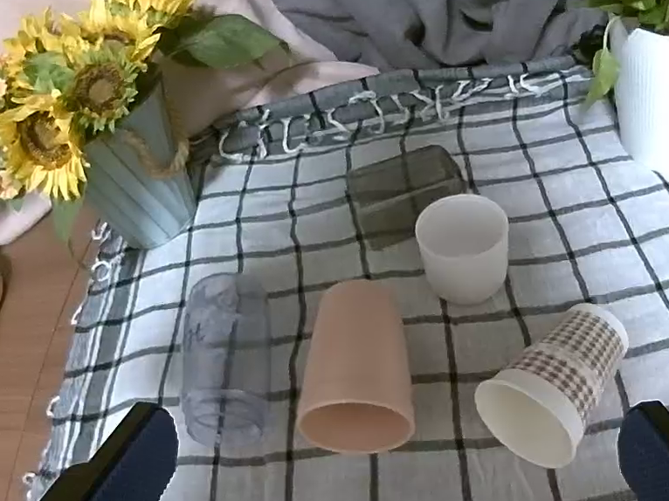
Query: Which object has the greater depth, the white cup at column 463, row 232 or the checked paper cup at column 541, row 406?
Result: white cup
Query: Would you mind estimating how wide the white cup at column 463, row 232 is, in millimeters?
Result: 63
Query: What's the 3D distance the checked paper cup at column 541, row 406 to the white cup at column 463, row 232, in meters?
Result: 0.150
